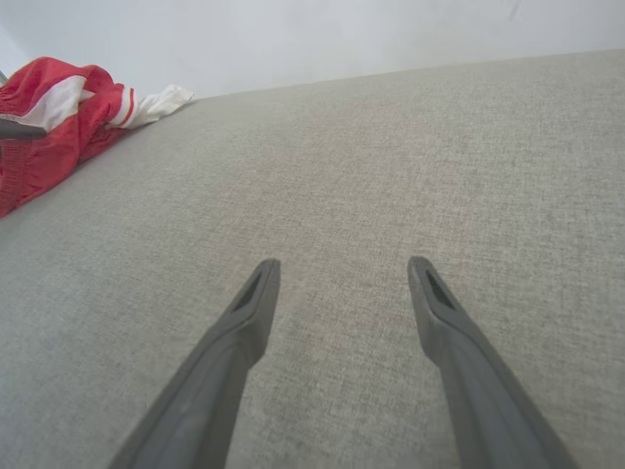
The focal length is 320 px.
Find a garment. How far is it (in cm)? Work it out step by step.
Location: (58, 96)
Endpoints: (14, 73), (74, 167)
Size in the image = sqrt((74 - 14)^2 + (167 - 73)^2) = 112 px
True size: about 10.7 cm
Distance = focal length * true size / size in the image = 320 * 10.7 / 112 = 30.6 cm
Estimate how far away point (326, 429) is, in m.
0.098
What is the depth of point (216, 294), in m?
0.147
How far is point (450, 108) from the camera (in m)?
0.201
